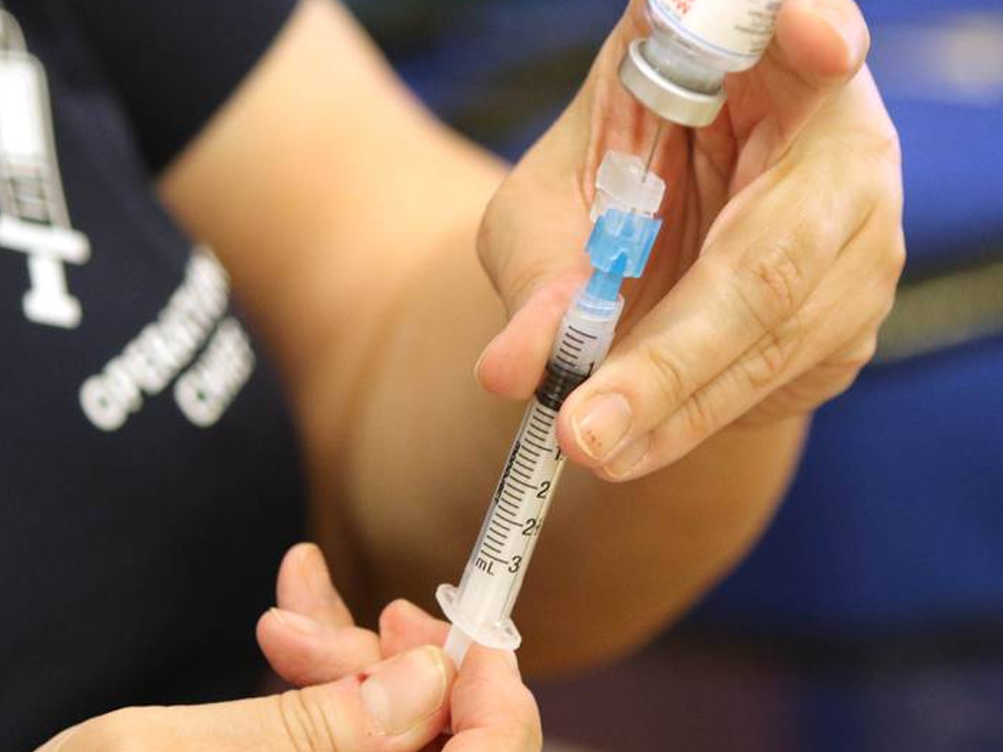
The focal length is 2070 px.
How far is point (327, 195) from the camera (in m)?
0.57
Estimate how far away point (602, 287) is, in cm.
38.5
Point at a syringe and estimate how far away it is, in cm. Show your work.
Location: (540, 417)
Edge pixels: (459, 662), (644, 164)
Apparent size = √((644 − 459)² + (662 − 164)²) = 531 px
Physical size ≈ 10.5 cm
Distance = focal length × physical size ÷ apparent size = 2070 × 10.5 ÷ 531 = 40.9 cm
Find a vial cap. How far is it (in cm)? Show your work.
Location: (666, 90)
Edge pixels: (621, 62), (712, 119)
Apparent size = √((712 − 621)² + (119 − 62)²) = 107 px
Physical size ≈ 2.0 cm
Distance = focal length × physical size ÷ apparent size = 2070 × 2.0 ÷ 107 = 38.7 cm
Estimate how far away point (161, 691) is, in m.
0.50
